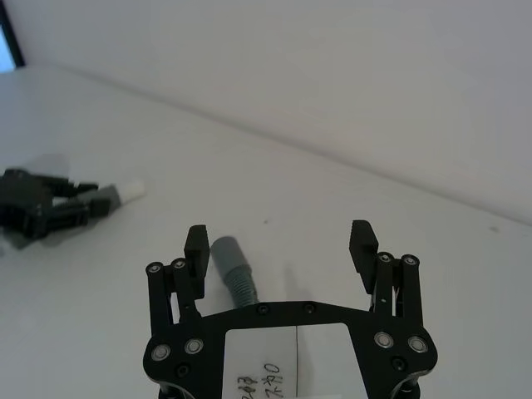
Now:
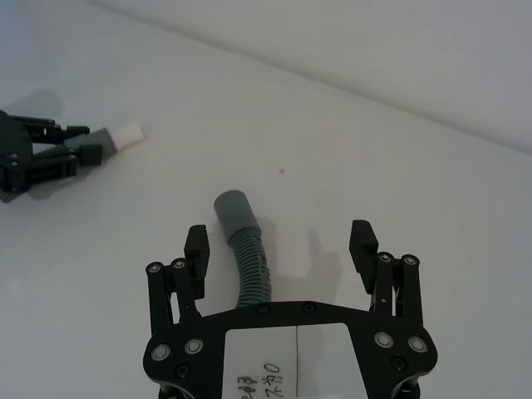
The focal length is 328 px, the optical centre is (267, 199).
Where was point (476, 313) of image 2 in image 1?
hidden
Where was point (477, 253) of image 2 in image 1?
hidden
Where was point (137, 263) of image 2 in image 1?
[143, 299]
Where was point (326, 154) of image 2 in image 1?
[300, 207]
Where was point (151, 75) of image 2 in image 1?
[148, 142]
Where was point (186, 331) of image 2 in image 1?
on the gripper
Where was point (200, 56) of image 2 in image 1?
[190, 128]
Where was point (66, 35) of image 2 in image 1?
[71, 108]
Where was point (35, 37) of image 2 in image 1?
[43, 110]
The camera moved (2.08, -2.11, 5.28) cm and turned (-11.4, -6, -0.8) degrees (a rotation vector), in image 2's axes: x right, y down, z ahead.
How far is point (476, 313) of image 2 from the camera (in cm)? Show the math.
Match in image 1: hidden, so can't triangulate
Depth ≈ 22.2 cm
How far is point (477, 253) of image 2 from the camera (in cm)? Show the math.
Match in image 1: hidden, so can't triangulate
Depth ≈ 24.9 cm
